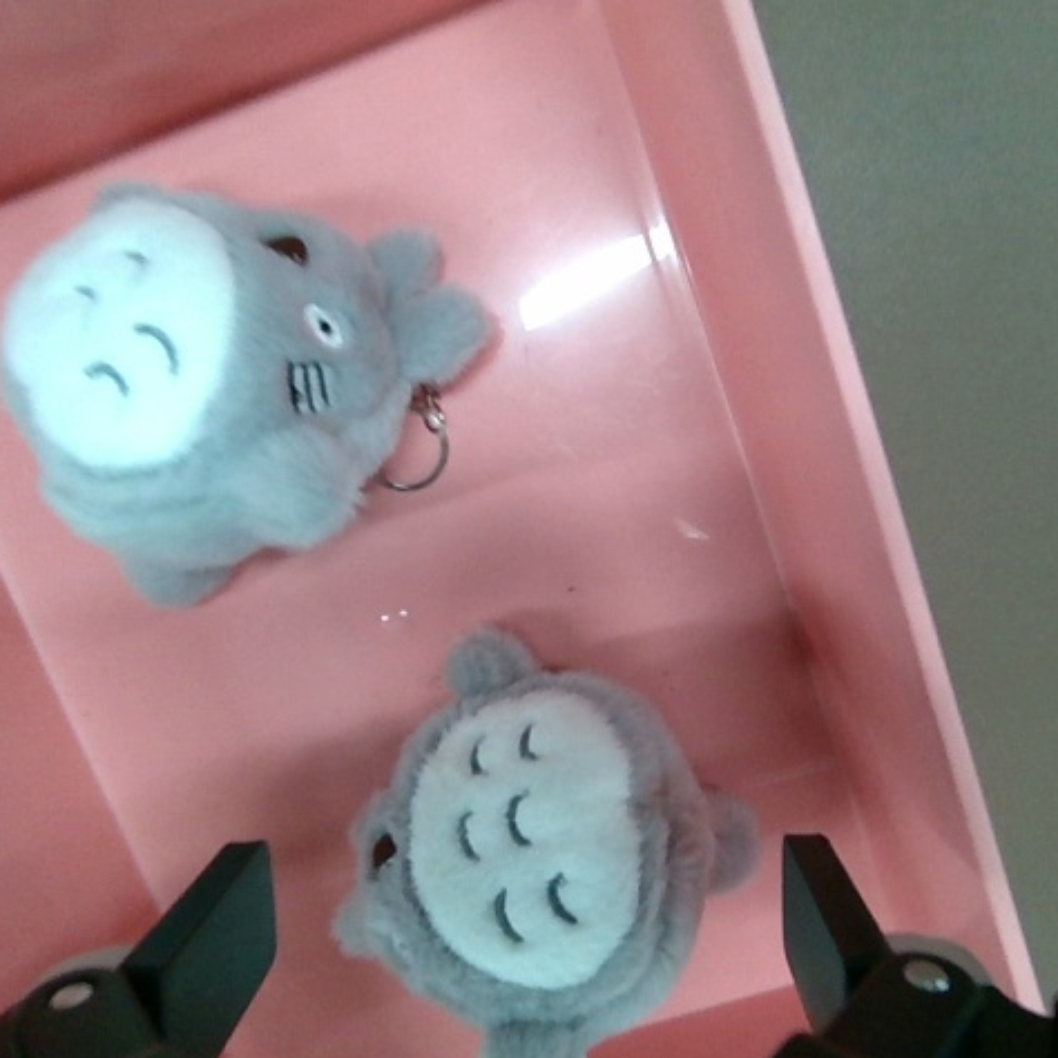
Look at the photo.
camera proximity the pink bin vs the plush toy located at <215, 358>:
The plush toy.
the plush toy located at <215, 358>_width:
8.3 centimeters.
